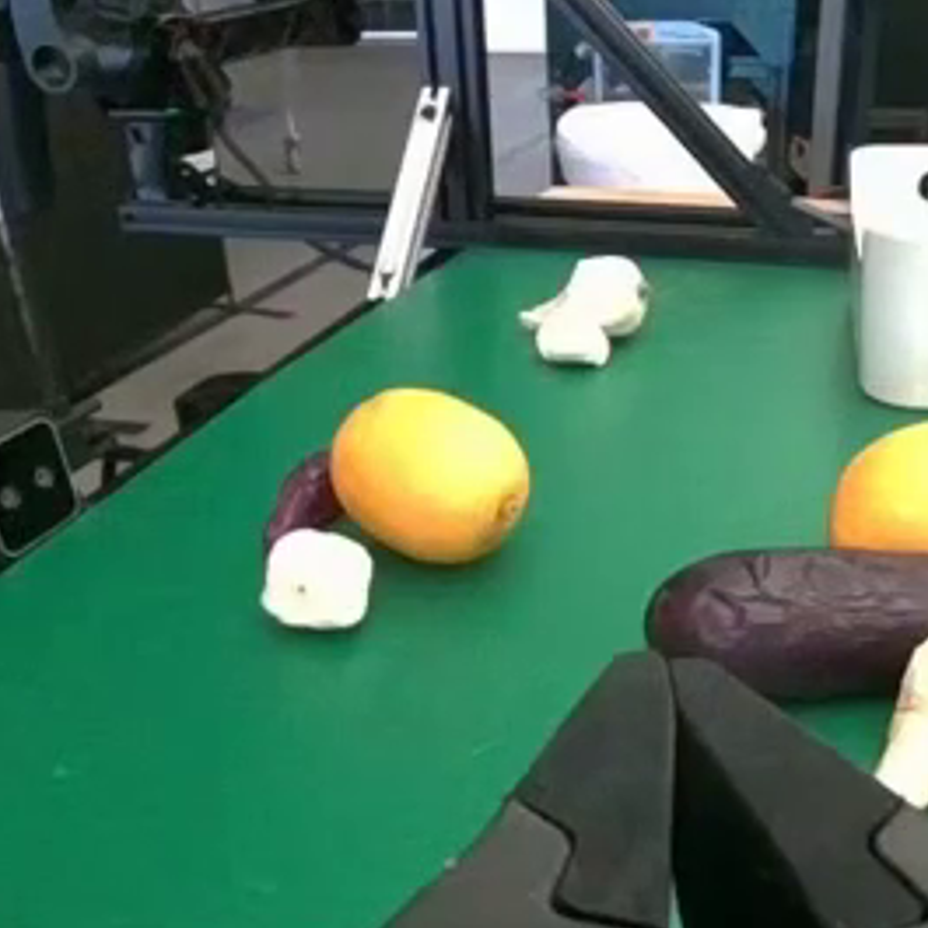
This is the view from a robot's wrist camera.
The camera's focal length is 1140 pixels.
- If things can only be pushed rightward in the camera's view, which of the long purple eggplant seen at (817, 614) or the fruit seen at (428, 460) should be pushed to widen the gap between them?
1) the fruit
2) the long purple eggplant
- 2) the long purple eggplant
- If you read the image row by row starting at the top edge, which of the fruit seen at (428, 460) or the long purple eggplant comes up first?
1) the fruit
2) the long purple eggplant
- 1) the fruit
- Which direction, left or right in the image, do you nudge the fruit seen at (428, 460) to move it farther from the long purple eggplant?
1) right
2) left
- 2) left
